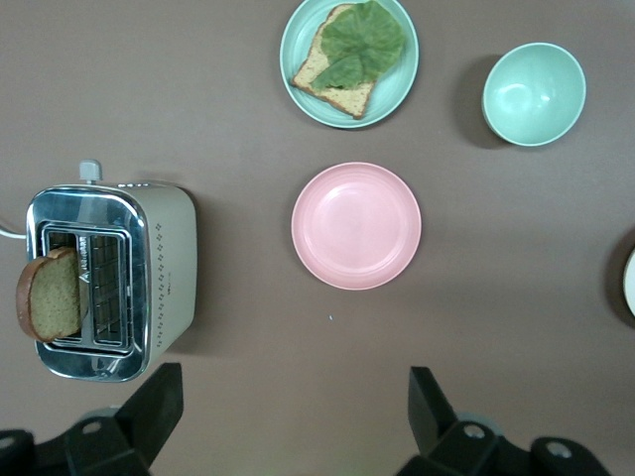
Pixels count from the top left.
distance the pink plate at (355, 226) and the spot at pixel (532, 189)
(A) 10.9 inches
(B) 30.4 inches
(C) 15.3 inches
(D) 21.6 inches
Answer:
A
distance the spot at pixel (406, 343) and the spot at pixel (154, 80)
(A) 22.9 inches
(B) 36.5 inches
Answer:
A
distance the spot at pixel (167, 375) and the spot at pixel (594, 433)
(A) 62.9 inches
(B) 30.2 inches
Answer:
B
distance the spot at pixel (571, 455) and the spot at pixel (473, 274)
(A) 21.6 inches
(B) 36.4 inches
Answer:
A
